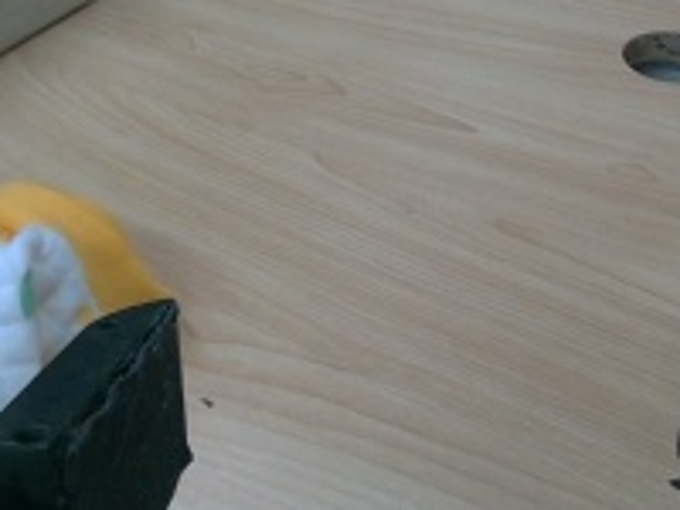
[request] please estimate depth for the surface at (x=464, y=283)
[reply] 27.9 centimetres
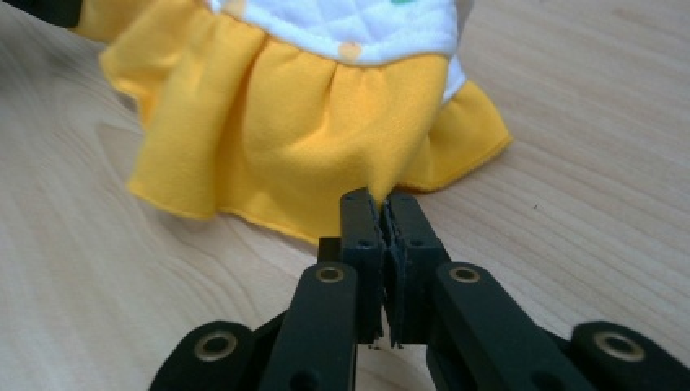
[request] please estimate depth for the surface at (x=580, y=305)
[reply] 11.9 centimetres
